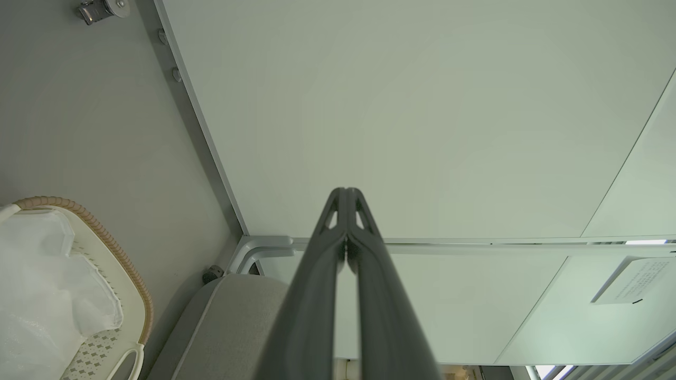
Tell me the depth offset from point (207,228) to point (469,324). 35.4cm
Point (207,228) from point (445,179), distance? 73.6cm
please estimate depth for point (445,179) 72.7cm
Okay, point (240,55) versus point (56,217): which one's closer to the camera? point (56,217)
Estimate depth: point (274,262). 101.2cm
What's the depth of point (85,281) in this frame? 37.1cm
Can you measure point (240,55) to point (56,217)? 44.9cm
